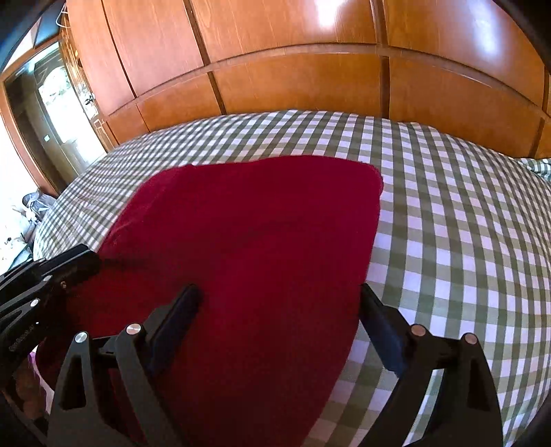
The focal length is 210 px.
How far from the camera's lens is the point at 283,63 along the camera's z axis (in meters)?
0.337

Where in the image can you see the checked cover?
(465, 223)

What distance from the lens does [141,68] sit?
0.418 meters

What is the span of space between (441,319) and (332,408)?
10.2cm

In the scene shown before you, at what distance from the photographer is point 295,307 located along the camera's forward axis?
0.098 m

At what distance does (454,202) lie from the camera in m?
0.177

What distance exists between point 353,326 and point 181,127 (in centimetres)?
53.0

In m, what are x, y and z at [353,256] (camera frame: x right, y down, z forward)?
(0.045, 0.016, 0.116)

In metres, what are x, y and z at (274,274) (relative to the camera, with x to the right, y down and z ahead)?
(0.000, 0.023, 0.110)

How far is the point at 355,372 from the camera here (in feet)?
0.361

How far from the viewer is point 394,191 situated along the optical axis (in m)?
0.203

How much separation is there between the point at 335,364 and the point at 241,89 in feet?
1.709

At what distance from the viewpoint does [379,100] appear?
1.051 ft

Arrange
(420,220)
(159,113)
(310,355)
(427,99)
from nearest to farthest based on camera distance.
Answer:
(310,355) < (420,220) < (427,99) < (159,113)

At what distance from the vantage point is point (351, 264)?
11.3 cm

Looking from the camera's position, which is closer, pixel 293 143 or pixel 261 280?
pixel 261 280

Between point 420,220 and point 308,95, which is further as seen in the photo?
point 308,95

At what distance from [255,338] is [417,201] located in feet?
0.670
